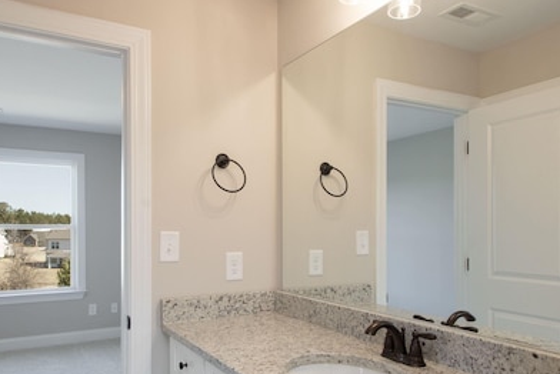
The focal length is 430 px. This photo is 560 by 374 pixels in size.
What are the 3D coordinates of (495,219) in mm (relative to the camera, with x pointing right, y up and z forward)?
(607, -96, 1246)

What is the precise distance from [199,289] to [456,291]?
1046 mm

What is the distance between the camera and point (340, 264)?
1.86m

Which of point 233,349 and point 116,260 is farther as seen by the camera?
point 116,260

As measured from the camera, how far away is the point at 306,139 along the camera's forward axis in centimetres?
204

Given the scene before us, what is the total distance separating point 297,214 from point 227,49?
2.69 ft

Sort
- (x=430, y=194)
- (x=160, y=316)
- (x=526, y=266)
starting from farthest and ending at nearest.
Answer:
(x=160, y=316) > (x=430, y=194) > (x=526, y=266)

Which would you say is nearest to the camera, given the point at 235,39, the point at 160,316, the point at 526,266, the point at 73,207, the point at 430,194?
the point at 526,266

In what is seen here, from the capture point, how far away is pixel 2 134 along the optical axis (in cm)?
463

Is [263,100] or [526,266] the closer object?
[526,266]

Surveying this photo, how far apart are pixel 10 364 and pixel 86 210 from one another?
1.82 meters

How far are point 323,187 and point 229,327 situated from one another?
2.43 feet

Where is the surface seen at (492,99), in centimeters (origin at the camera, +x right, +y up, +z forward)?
(60, 24, 127)

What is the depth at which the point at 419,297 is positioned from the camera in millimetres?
1463

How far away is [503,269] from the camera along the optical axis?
1224 mm

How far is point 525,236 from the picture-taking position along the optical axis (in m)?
1.18

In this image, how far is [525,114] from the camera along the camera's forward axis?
1207mm

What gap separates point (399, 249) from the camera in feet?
5.11

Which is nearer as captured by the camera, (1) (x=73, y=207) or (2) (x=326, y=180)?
(2) (x=326, y=180)

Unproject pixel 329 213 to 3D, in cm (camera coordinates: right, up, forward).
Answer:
(22, -12, 195)

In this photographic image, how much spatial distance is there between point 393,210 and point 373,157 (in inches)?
9.8

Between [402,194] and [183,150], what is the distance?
3.02 feet

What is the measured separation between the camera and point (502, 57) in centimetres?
125
